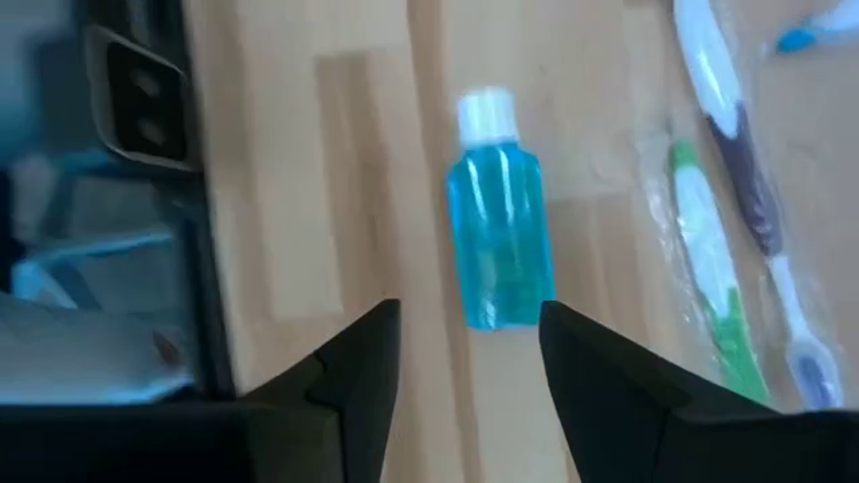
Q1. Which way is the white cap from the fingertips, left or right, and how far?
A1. right by 0.010m

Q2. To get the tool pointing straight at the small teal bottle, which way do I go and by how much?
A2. right by 0.016m; up by 0.006m

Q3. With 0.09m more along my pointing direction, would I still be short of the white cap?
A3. no

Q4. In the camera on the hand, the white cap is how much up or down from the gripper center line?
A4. up by 0.046m

